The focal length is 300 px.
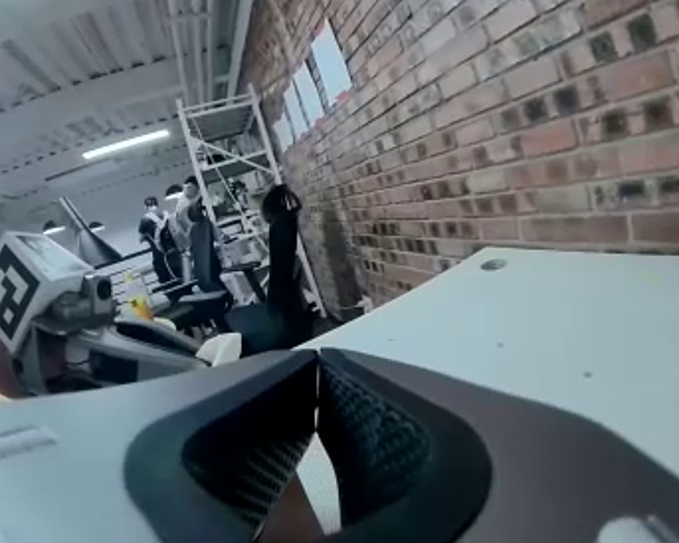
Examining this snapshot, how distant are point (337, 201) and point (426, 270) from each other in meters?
0.657

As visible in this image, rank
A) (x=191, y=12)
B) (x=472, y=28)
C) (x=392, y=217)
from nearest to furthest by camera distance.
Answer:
1. (x=472, y=28)
2. (x=392, y=217)
3. (x=191, y=12)

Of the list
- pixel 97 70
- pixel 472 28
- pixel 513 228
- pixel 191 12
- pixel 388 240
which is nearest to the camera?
pixel 472 28

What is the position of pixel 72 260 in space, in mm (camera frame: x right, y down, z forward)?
(-233, 2, 207)

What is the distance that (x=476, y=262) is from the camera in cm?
67.5

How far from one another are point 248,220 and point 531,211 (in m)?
2.187

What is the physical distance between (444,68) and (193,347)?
2.494 feet

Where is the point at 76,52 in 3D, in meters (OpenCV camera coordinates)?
(-2.568, -1.978, 1.730)

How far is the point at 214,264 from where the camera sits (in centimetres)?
210.3

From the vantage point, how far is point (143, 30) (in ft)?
6.236

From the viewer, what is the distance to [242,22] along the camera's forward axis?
1744 millimetres

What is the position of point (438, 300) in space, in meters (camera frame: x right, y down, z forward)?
(0.192, 0.059, 0.578)

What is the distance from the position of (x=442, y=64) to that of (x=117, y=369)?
2.677 feet

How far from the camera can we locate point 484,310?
1.599 feet

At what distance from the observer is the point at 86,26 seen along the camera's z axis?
1.483 m

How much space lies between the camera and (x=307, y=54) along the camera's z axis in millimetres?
1123

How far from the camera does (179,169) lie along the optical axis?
4002mm

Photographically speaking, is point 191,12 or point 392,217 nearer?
point 392,217

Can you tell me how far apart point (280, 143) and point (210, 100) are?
215.4 cm

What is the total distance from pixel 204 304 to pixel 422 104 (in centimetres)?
118.6

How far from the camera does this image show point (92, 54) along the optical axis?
187.6 centimetres

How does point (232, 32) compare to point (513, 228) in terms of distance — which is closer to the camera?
point (513, 228)

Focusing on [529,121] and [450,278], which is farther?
[450,278]
